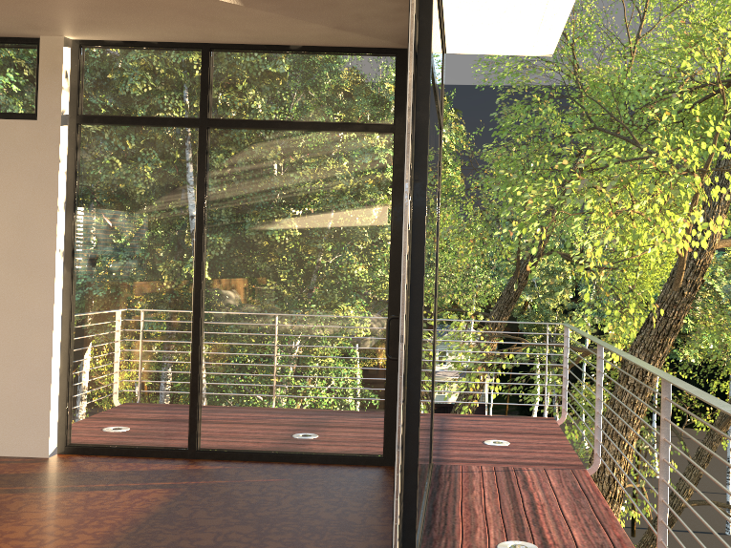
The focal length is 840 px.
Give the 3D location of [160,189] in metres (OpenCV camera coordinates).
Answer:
(-1.22, -0.51, 5.19)

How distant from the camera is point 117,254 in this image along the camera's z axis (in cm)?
522

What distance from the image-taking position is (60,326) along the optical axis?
524 centimetres

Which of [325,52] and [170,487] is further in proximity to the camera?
[325,52]

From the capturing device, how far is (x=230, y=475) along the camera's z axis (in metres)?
4.77

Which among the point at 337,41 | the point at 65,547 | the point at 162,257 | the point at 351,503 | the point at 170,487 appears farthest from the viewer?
the point at 162,257

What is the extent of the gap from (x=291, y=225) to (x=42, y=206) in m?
1.46

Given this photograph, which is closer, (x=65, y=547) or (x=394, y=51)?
(x=65, y=547)

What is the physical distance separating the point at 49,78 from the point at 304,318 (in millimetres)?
2053

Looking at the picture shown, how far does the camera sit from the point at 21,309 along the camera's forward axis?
17.0 feet

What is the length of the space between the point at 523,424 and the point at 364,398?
1871 mm

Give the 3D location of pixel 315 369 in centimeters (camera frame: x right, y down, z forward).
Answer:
(-29, 57, 508)

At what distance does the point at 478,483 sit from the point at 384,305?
117 centimetres

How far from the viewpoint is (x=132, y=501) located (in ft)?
13.9

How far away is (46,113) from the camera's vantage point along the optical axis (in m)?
5.15

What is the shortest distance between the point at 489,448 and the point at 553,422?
1183mm

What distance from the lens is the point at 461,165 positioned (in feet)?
55.2

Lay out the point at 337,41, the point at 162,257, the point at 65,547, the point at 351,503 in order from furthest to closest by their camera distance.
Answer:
1. the point at 162,257
2. the point at 337,41
3. the point at 351,503
4. the point at 65,547

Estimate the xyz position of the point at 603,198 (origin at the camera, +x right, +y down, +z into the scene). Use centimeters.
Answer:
(182, -58, 630)

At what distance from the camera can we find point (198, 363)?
5.16 metres

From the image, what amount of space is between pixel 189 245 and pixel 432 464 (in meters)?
1.95

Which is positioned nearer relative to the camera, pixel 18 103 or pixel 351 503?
pixel 351 503

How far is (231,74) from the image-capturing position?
5136 millimetres
